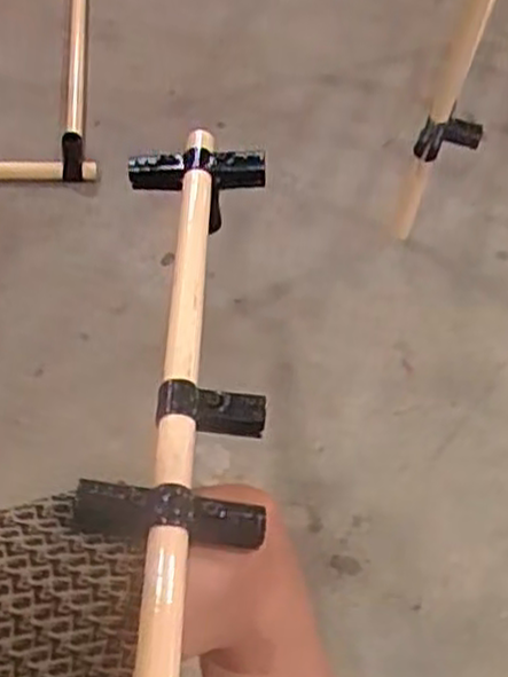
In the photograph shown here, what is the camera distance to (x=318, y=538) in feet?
3.52

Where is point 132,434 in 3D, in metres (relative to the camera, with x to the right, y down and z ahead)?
(-0.164, 0.130, 1.135)

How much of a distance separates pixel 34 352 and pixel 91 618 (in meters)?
0.70

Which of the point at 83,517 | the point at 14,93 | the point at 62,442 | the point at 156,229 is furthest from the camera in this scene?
the point at 14,93

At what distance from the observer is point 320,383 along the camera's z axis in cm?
123.7

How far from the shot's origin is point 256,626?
24.41 inches

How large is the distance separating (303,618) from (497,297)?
0.90m

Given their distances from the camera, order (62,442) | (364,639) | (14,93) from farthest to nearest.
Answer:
(14,93) → (62,442) → (364,639)

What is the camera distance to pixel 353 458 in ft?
3.79

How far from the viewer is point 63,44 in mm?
1592

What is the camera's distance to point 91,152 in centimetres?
143.5

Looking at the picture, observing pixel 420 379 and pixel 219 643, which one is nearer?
pixel 219 643

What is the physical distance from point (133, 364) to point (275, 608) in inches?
24.86

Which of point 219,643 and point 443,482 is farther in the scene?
point 443,482

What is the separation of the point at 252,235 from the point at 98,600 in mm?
881

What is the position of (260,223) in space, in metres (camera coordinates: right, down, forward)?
(0.009, -0.178, 1.363)

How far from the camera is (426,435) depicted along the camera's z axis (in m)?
1.19

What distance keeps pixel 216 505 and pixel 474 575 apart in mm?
597

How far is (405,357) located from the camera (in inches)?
50.38

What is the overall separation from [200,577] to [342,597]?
0.50m

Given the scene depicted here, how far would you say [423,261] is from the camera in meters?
1.43

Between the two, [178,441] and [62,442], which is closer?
[178,441]

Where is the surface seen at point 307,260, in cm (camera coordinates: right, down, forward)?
(8.3, -12.0, 135.8)
